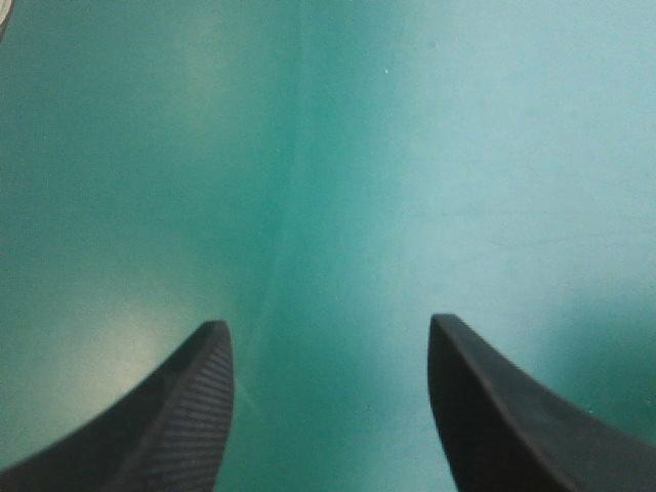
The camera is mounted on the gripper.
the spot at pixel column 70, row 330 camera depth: 27.6 cm
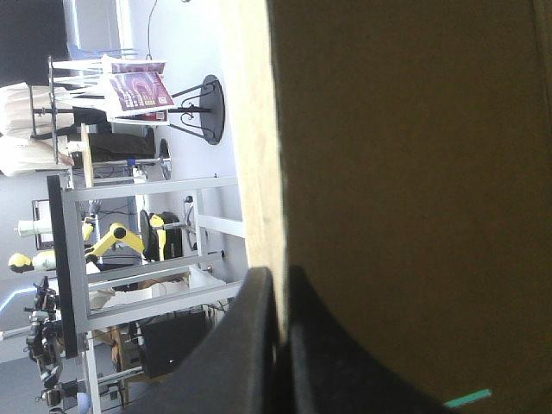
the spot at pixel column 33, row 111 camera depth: 244.3 cm
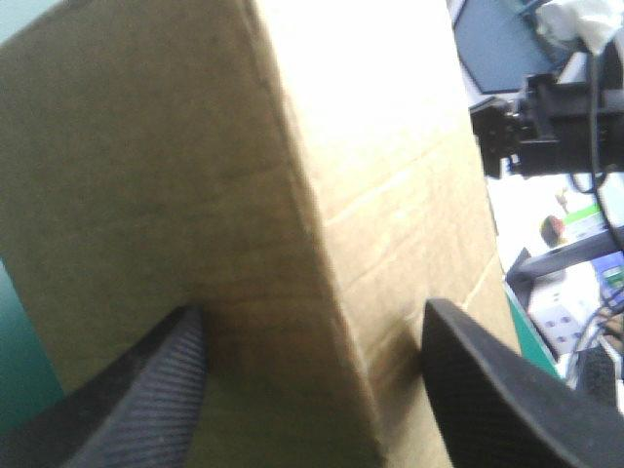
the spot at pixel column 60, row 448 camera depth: 6.4 cm
